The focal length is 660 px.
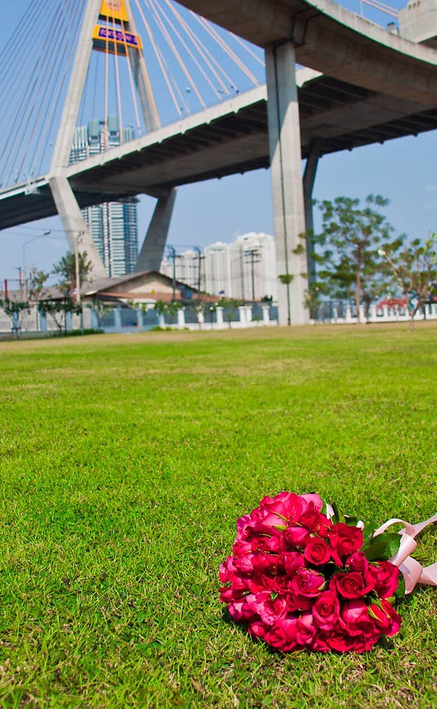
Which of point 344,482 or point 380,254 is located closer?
point 344,482

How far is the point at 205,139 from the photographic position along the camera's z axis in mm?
54587

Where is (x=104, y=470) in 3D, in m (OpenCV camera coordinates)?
(-0.67, 0.69, 3.90)

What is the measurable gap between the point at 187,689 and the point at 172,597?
53 centimetres

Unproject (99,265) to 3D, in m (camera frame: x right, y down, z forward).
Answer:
(-11.99, -8.93, 66.18)

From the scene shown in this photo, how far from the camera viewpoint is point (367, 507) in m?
3.05

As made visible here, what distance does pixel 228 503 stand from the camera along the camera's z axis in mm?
3166

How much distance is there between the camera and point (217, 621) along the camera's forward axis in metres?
2.07

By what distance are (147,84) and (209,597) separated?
208ft

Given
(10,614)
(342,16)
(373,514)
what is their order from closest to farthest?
1. (10,614)
2. (373,514)
3. (342,16)

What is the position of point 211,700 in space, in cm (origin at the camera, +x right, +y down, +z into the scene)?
(-2, 86, 165)

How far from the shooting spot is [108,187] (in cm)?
6829

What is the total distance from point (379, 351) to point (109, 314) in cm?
3926

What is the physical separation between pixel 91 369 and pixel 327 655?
1042 cm

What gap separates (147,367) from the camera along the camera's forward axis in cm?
1208

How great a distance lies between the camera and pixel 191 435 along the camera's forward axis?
500 cm

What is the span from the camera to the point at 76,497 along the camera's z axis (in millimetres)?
3367

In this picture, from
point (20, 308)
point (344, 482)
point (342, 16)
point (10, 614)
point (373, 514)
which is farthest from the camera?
point (20, 308)

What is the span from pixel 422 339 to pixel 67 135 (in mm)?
48532

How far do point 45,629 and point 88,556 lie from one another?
0.55m

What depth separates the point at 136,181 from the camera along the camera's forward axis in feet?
222

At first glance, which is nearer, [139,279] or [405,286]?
[405,286]
